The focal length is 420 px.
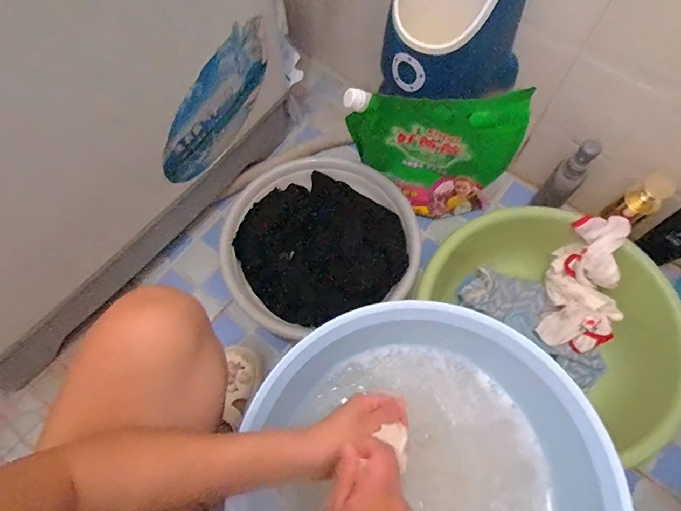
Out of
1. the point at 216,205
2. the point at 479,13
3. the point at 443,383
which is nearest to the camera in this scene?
the point at 443,383

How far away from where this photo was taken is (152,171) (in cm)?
67.1

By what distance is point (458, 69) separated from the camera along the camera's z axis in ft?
2.406

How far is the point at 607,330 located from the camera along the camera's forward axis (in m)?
0.700

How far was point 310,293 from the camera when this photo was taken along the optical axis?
30.70 inches

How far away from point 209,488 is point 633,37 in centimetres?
77.0

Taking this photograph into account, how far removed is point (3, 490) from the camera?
0.300m

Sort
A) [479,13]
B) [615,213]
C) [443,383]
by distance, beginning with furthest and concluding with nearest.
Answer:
[615,213]
[479,13]
[443,383]

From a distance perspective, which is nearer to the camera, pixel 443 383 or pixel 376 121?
pixel 443 383

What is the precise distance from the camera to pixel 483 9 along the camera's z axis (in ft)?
1.935

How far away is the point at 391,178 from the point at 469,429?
0.482 metres

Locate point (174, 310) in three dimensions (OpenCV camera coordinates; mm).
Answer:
(-151, 50, 379)

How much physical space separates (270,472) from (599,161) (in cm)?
80.9

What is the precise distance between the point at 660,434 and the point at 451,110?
56.0 centimetres

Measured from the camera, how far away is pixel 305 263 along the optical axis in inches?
31.30

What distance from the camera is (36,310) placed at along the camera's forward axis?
2.199 feet

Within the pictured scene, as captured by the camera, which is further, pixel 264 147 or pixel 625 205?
pixel 264 147

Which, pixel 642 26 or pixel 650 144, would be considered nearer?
pixel 642 26

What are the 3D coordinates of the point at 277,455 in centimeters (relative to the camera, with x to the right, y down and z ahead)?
(-5.6, 17.6, 36.7)

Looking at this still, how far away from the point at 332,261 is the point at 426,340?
0.970 ft

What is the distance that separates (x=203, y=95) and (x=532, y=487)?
0.700m

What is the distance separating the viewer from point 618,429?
0.651 m

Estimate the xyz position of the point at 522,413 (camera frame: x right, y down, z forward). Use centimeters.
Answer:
(23.2, 20.1, 52.9)
